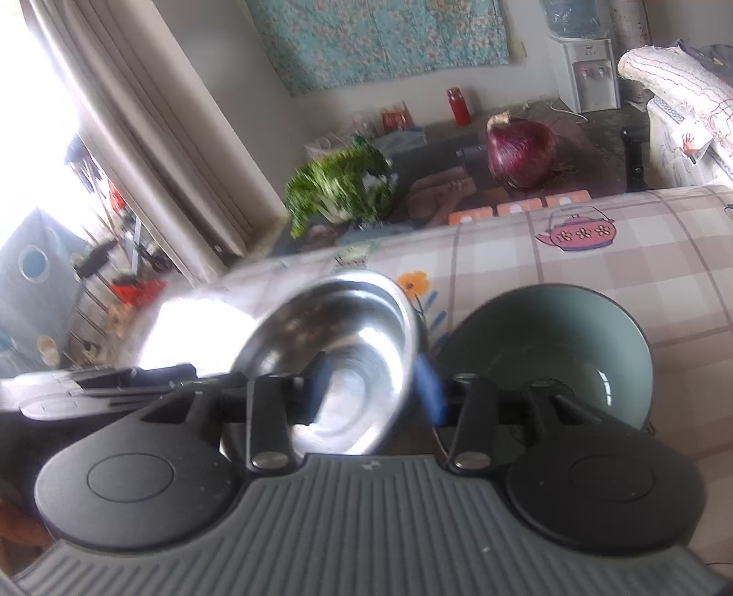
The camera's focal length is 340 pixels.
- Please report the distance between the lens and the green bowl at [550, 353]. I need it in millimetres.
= 169
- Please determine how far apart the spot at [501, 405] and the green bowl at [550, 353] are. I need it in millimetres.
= 110
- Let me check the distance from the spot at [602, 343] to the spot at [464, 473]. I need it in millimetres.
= 140
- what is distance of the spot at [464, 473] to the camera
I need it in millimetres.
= 53
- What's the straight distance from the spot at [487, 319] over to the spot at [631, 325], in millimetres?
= 80
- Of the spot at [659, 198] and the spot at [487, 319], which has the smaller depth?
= spot at [487, 319]
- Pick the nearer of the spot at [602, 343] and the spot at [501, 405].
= spot at [501, 405]
